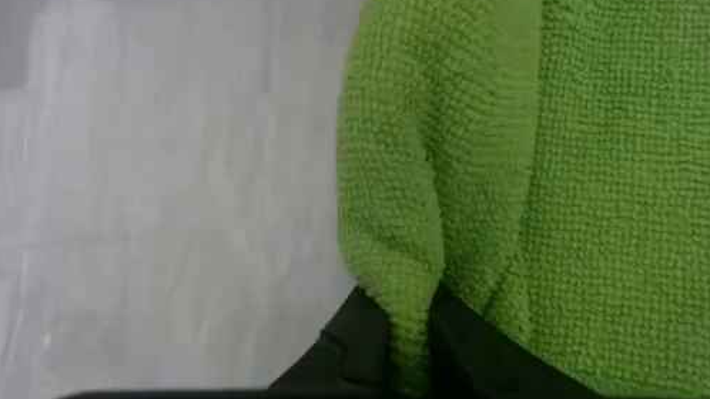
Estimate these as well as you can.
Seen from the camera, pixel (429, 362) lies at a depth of 82 millimeters.
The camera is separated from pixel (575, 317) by 101 millimeters.
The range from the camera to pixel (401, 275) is 87 millimeters.
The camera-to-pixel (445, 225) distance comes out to 97 millimeters.
